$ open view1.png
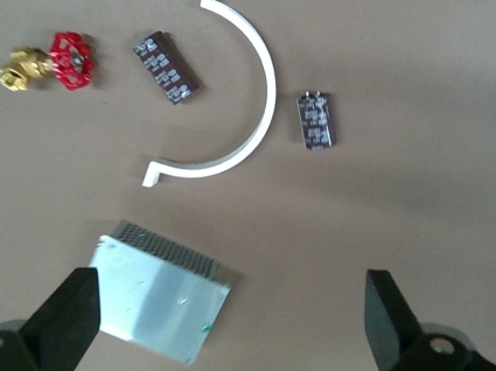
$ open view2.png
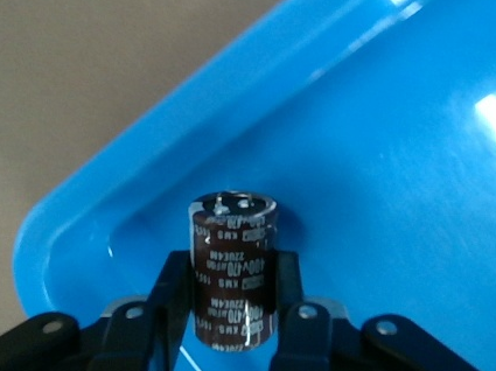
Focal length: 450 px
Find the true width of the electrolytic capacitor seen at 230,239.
Roughly 1.0 inches
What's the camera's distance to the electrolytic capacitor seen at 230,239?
Roughly 5.4 inches
